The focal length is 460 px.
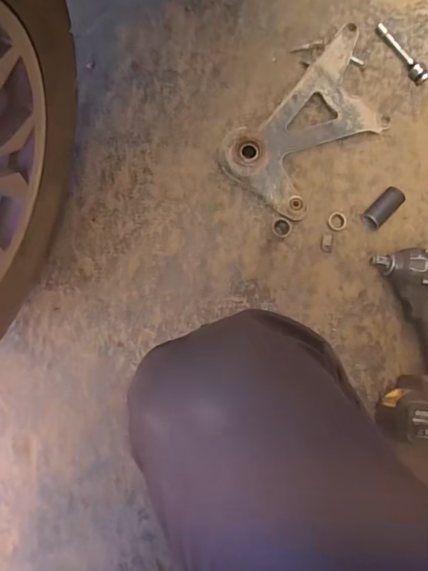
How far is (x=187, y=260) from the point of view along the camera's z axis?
606 millimetres

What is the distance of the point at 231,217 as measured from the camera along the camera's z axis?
621 mm

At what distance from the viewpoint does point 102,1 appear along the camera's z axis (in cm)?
64.0

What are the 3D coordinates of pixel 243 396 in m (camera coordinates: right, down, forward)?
(0.018, 0.069, 0.286)

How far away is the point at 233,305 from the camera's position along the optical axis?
0.603 metres

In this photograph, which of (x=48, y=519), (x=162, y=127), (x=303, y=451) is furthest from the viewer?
(x=162, y=127)

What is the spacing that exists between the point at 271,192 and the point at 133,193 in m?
0.183

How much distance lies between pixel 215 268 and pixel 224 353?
1.031 ft

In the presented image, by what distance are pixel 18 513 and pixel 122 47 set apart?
2.008 ft

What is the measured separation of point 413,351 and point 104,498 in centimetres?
44.6

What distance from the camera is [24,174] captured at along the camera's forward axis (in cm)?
48.6

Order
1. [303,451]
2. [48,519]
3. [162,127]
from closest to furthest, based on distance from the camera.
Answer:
[303,451], [48,519], [162,127]

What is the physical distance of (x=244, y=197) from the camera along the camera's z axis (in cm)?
62.6

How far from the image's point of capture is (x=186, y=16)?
65.5 centimetres

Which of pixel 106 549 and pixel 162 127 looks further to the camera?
pixel 162 127

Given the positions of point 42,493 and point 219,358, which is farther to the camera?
point 42,493

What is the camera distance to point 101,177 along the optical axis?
23.75 inches

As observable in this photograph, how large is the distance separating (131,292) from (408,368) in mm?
388

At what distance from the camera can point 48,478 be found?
552mm

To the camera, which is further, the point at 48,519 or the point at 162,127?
the point at 162,127

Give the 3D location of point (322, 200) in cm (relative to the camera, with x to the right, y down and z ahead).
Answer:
(15.0, -11.8, 64.4)

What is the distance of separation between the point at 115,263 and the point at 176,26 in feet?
1.141

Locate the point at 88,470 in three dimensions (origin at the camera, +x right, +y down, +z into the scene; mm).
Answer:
(-153, 226, 561)
